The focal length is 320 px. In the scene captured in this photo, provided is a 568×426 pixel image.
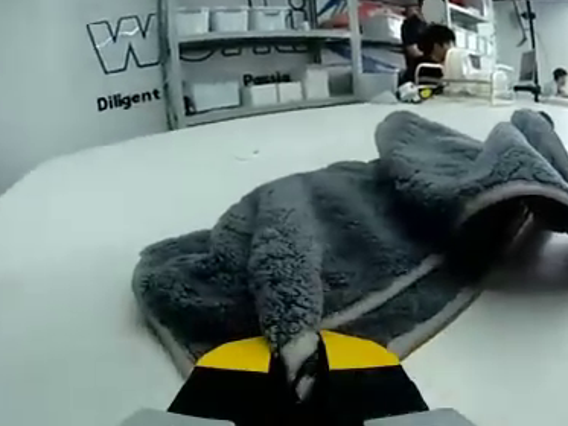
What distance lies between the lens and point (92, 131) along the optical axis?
2.198 m

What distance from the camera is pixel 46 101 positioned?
6.226 feet

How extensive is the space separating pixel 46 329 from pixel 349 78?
314.0 centimetres

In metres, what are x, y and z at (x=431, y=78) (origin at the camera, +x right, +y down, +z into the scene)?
(0.704, -0.637, 1.326)

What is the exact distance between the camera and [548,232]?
0.580 feet

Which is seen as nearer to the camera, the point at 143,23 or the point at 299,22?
the point at 143,23

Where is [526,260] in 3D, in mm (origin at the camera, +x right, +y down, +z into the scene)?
(146, 32, 154)

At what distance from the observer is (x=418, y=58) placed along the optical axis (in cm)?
229.2

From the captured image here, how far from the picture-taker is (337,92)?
112.00 inches

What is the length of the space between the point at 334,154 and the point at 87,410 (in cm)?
41.4

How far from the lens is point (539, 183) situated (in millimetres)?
115

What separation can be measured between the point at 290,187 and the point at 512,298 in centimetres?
13.3

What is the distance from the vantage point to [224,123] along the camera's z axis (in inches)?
37.50

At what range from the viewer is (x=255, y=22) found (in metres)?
2.182

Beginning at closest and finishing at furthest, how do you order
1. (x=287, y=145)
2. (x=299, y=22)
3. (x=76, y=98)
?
(x=287, y=145) → (x=76, y=98) → (x=299, y=22)

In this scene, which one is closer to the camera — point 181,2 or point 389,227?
point 389,227

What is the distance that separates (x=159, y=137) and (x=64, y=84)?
1919 millimetres

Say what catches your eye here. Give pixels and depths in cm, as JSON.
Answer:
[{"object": "white table", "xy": [31, 302], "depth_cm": 16.0}, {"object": "fluffy grey towel", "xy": [381, 224], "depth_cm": 15.6}]
